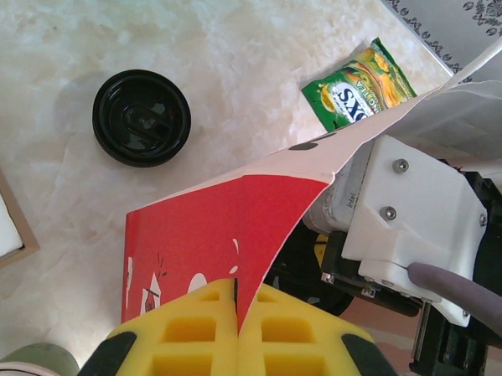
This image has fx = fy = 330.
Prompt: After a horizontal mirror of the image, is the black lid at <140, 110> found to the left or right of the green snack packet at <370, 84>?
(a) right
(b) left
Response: a

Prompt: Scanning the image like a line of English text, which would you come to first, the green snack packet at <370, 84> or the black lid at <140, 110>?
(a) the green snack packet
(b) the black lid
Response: b

